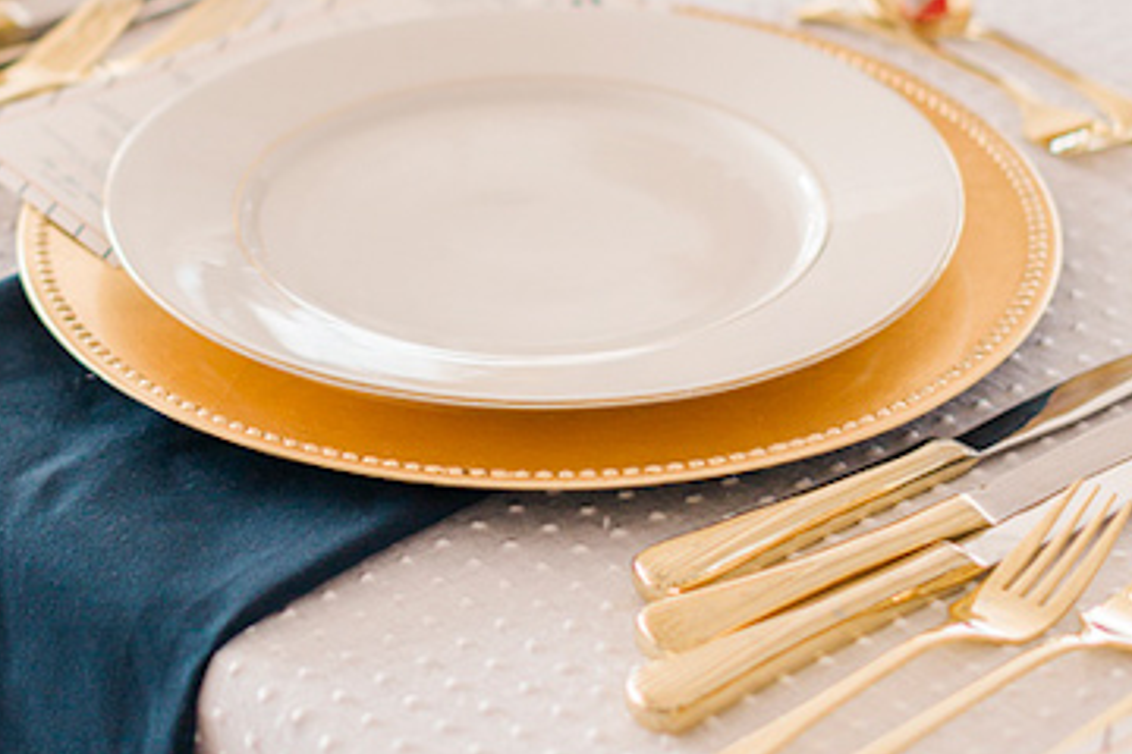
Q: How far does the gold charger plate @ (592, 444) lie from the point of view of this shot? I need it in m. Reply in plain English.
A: Around 1.22 m.
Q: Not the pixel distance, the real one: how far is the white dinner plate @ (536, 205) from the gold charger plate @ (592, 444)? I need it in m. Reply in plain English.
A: Best guess: 0.12 m.
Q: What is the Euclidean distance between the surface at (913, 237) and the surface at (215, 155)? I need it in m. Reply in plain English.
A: They're about 0.22 m apart.
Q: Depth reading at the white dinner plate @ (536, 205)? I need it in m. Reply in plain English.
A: I'd say 1.32 m.
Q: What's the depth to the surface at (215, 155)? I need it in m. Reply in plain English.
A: Close to 1.33 m.
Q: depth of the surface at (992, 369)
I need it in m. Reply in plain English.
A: It's 1.24 m away.
